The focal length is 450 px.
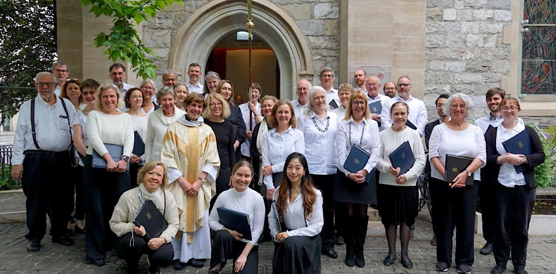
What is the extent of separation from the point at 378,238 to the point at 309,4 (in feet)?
15.7

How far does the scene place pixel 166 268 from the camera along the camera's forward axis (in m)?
4.71

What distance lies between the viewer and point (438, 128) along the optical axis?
4766 mm

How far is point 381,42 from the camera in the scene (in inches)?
311

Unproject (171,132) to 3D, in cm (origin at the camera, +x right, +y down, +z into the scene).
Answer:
(-112, -4, 466)

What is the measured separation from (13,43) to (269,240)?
11031mm

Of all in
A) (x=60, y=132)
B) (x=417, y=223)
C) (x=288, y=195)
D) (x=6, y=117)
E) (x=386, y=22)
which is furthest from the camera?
(x=6, y=117)

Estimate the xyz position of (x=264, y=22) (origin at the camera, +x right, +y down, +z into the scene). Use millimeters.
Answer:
(-269, -2234, 8695)

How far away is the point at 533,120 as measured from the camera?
8867mm

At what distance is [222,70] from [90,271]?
11.0 m

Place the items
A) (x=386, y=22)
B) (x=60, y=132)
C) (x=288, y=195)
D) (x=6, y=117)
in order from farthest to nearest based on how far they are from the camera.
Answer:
1. (x=6, y=117)
2. (x=386, y=22)
3. (x=60, y=132)
4. (x=288, y=195)

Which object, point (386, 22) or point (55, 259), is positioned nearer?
point (55, 259)

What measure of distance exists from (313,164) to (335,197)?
490 mm

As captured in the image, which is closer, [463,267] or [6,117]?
[463,267]

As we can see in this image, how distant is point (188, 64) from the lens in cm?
885

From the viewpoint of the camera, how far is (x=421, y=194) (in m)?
6.54

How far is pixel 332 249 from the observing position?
5.11 m

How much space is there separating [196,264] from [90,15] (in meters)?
5.41

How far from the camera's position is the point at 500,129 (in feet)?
15.7

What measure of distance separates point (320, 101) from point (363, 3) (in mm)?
3572

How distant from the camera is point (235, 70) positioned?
15539 mm

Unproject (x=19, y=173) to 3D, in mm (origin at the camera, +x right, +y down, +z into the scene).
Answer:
(-3011, 429, 5184)

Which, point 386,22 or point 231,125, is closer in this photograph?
point 231,125
